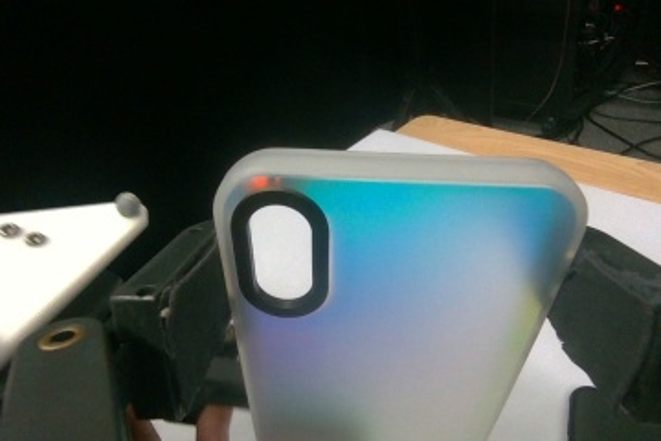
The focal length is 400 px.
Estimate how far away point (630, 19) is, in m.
1.575
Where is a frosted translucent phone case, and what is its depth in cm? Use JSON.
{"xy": [382, 361], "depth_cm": 9.2}
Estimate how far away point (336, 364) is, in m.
0.093
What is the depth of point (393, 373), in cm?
9.5
